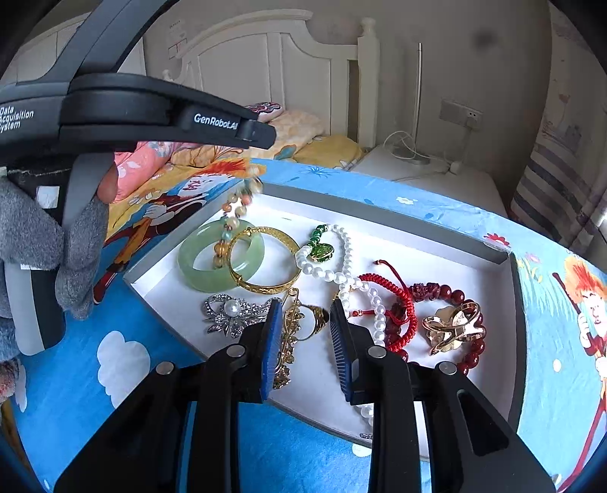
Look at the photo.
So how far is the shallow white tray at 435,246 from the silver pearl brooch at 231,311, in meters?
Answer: 0.174 meters
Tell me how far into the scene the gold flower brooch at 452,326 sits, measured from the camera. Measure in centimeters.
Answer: Its depth is about 11.4 centimeters.
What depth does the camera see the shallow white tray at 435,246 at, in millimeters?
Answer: The shallow white tray at 435,246 sits about 185 millimeters away.
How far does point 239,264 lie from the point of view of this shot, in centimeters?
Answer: It's about 16.8 centimeters away.
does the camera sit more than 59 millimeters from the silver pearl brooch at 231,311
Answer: Yes.
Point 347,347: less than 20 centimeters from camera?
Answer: Yes.
